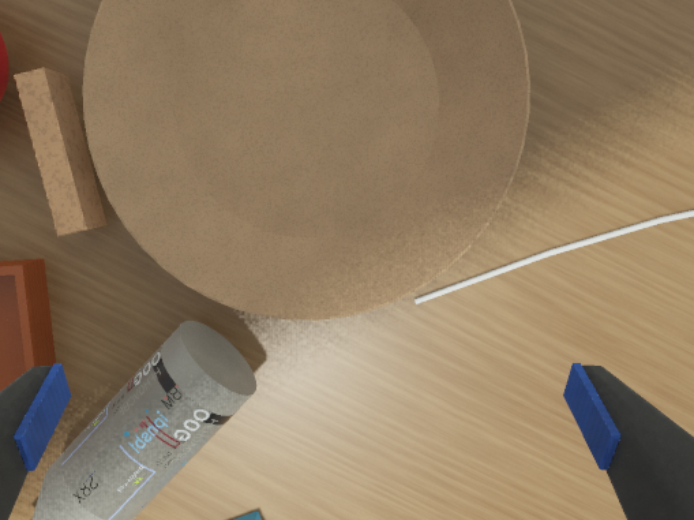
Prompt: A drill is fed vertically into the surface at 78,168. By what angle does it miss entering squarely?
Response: 90°.

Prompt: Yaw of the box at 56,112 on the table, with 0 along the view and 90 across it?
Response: 9°.

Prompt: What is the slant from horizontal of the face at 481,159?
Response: 33°.

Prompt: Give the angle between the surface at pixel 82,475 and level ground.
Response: 25°.

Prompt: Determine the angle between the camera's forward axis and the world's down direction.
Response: 9°.

